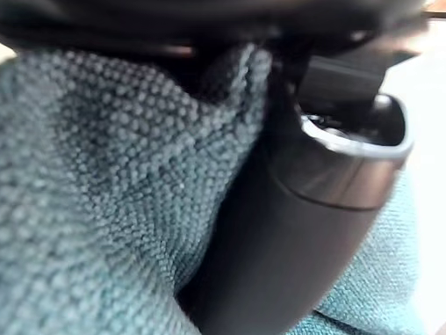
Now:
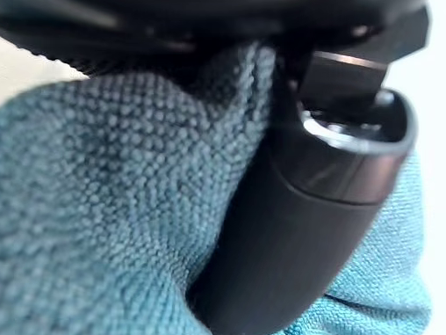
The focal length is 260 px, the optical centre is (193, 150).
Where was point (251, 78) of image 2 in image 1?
moved
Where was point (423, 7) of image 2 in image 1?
on the gripper
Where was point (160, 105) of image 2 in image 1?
moved
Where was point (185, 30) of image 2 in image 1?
on the gripper
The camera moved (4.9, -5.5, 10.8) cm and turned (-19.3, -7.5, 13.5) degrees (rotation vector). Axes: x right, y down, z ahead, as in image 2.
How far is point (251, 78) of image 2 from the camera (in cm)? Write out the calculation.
Same point in image 1: it moved, so can't triangulate
Depth ≈ 5.0 cm
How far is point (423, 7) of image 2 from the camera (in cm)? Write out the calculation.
Same point in image 1: it moves with the camera, so can't triangulate
Depth ≈ 5.0 cm
